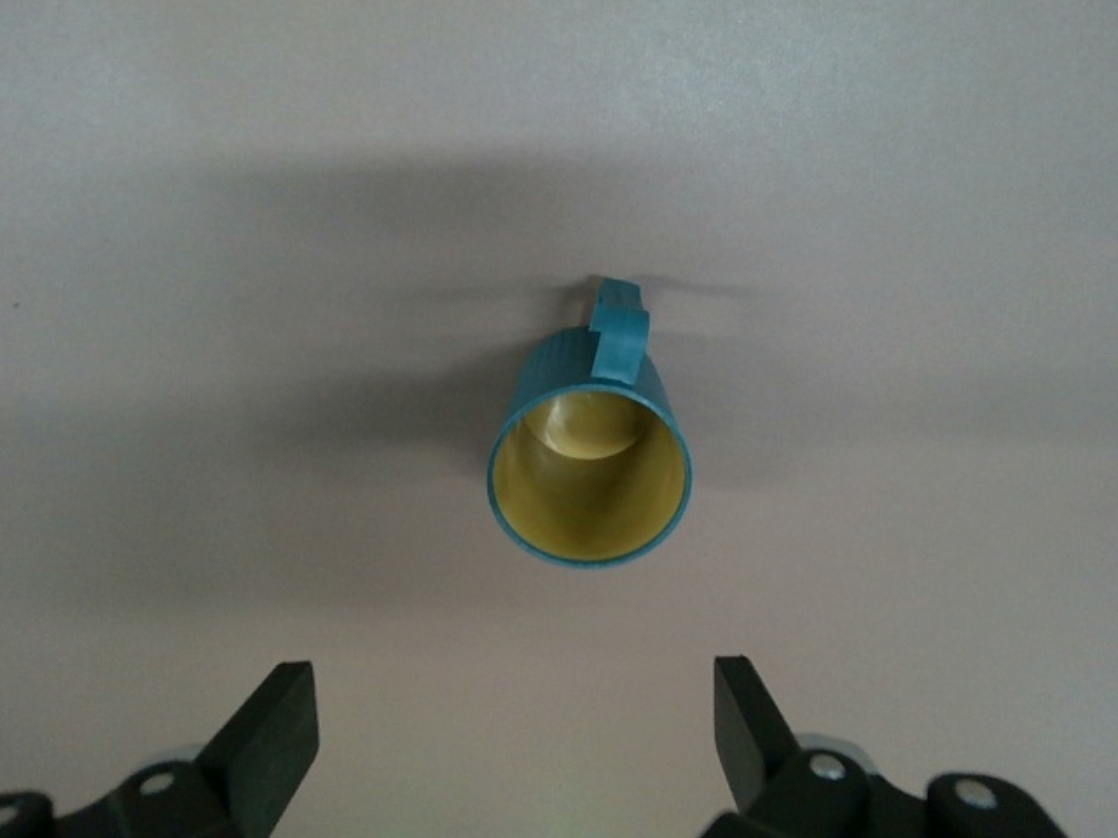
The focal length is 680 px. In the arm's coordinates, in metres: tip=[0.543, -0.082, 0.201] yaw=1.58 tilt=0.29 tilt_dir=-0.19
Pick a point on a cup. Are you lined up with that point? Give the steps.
Cup: pixel (587, 461)
Going straight down, the gripper lands at: (560, 382)
Offset right in the image: about 0.015 m
Offset up in the image: about -0.044 m
Image right, in the arm's axes = (cos(yaw), sin(yaw)) = (cos(1.58), sin(1.58)) = (-0.009, 1.000)
Image up, in the arm's axes = (-sin(yaw), cos(yaw)) = (-1.000, -0.009)
Move = offset right * image right + offset up * image up = 0.015 * (-0.009, 1.000) + (-0.044) * (-1.000, -0.009) = (0.044, 0.015) m
New position = tip + move = (0.543, -0.082) + (0.044, 0.015) = (0.587, -0.067) m
Length of the move = sqrt(0.044^2 + 0.015^2) = 0.046 m
Lined up (within 0.02 m)? 0.046 >= 0.02, so no
